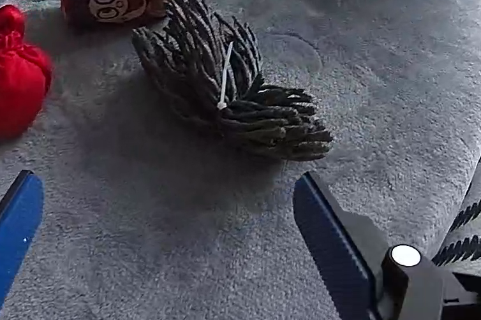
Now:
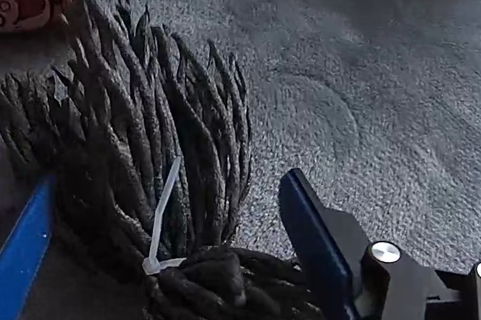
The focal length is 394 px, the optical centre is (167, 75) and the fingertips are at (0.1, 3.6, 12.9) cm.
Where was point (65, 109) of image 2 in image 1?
[170, 44]
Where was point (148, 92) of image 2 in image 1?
[213, 27]
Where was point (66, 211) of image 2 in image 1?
[176, 83]
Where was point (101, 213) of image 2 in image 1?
[196, 78]
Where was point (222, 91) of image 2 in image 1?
[243, 33]
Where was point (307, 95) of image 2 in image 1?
[289, 43]
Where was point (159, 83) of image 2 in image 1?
[216, 25]
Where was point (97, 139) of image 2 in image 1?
[192, 47]
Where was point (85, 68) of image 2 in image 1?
[183, 19]
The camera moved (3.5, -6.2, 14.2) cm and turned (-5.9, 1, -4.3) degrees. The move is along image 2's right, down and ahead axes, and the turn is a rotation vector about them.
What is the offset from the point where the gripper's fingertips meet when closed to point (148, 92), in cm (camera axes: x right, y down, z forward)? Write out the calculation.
Match in image 1: (213, 27)
Lens distortion: small
Corrected for the turn = (213, 27) rotated by (5.9, -1, 4.3) degrees = (212, -11)
Parallax in y = -11 − 92 = -103 px
Pixels from centre = -11 − 75 = -86 px
Depth = (focal length × move down − pixels from centre × move ahead) ÷ parallax = (394 × (-6.2) − (-86) × 14.2) ÷ (-103) = (-2442.8 − (-1221.2)) ÷ (-103) = -1221.6 ÷ (-103) = 11.9 cm
Right of the camera = (x − centre x) × depth ÷ focal length = (148 − 167) × 11.9 ÷ 394 = -0.6 cm
Down from the camera = (y − centre y) × depth ÷ focal length = (92 − 75) × 11.9 ÷ 394 = 0.5 cm
From the fingertips = (right, down, depth) − fingertips = (-0.6, 0.5, 11.9) − (0.1, 3.6, 12.9) = (-0.7, -3.1, -1.0) cm
Between the fingers? no
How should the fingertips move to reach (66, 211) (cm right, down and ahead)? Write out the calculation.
Match in image 1: (176, 83)
Lens distortion: significant, but it mostly cancels in the depth
Corrected for the turn = (176, 83) rotated by (5.9, -1, 4.3) degrees = (170, 43)
Parallax in y = 43 − 211 = -168 px
Pixels from centre = 43 − 75 = -32 px
Depth = (focal length × move down − pixels from centre × move ahead) ÷ parallax = (394 × (-6.2) − (-32) × 14.2) ÷ (-168) = (-2442.8 − (-454.4)) ÷ (-168) = -1988.4 ÷ (-168) = 11.8 cm
Right of the camera ≈ -3.3 cm
Down from the camera ≈ 4.4 cm
From the fingertips = (right, down, depth) − fingertips = (-3.3, 4.4, 11.8) − (0.1, 3.6, 12.9) = (-3.4, 0.8, -1.1) cm
Between the fingers? maybe
